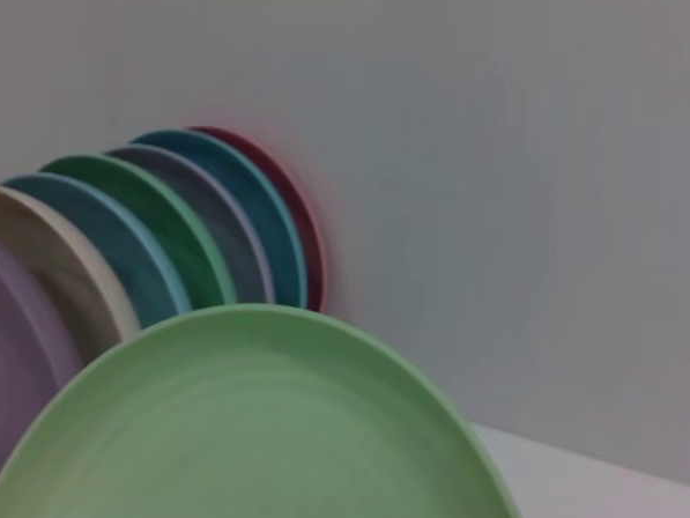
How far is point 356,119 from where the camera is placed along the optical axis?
1.310 feet

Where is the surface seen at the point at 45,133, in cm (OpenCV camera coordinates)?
(-21.9, -9.2, 52.0)

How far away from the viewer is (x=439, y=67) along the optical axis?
367mm

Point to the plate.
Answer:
(254, 442)

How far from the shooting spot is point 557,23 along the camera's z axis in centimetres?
33.4

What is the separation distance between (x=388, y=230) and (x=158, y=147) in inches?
6.03

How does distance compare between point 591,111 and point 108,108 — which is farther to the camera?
point 108,108

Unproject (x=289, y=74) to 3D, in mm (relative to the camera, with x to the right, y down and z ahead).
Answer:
(-32, -108, 410)

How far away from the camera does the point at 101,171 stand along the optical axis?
1.271ft

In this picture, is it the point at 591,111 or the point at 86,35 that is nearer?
the point at 591,111

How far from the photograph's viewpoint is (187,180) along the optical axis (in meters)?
0.402

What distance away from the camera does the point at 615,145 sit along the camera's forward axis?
0.343 meters

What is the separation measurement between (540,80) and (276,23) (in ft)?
0.506

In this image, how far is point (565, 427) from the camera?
1.387 feet

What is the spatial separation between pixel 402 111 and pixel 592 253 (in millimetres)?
126

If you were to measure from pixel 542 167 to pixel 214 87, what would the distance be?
0.209 meters

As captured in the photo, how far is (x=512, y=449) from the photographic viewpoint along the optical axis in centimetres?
44.0
